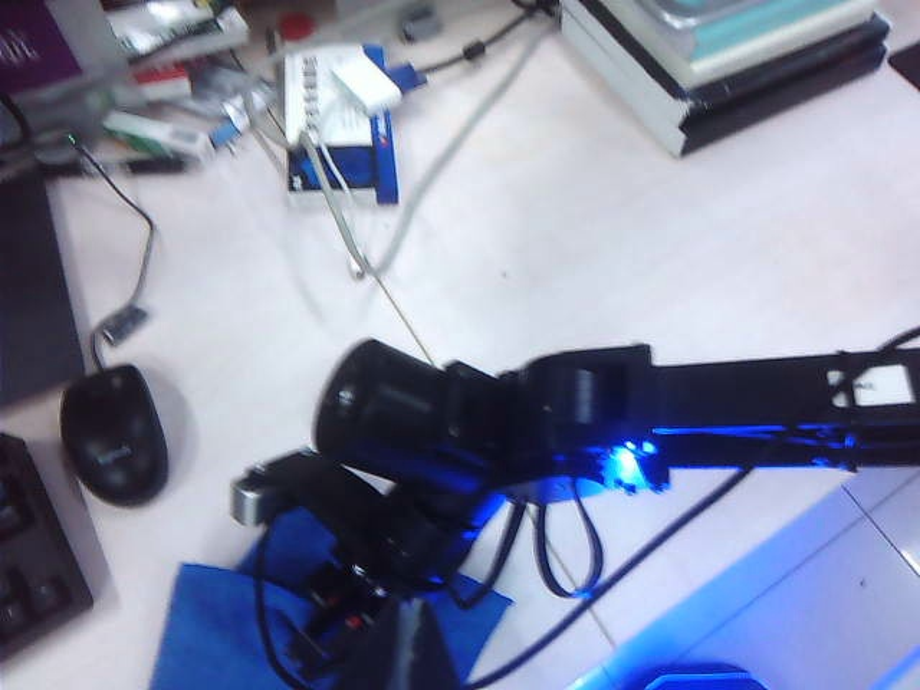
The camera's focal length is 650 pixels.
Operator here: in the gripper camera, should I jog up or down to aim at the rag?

down

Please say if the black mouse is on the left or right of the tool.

left

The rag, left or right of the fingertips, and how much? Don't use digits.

left fifteen centimetres

